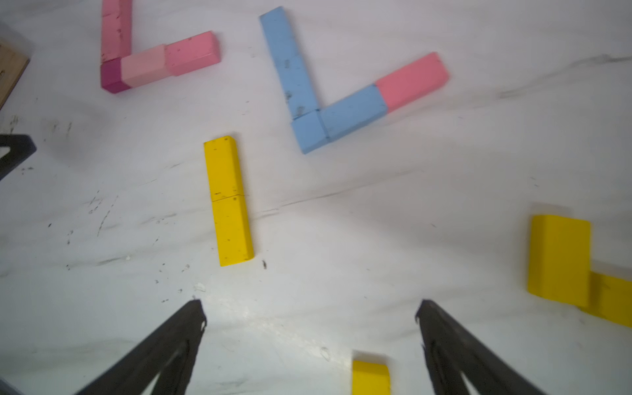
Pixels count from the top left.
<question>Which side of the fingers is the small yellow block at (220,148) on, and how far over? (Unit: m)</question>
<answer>0.092 metres to the left</answer>
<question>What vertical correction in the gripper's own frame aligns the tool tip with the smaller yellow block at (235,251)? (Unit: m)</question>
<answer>0.056 metres down</answer>
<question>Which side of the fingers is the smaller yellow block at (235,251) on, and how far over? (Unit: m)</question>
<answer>0.071 metres to the left</answer>
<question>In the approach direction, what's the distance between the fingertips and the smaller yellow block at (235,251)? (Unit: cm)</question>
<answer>10.1 centimetres</answer>
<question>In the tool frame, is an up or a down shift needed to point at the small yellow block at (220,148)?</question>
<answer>Up</answer>
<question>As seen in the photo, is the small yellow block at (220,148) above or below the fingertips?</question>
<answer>Above</answer>
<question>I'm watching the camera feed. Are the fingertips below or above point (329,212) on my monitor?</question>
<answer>Below</answer>
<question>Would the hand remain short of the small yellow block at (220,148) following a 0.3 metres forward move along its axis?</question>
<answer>No</answer>
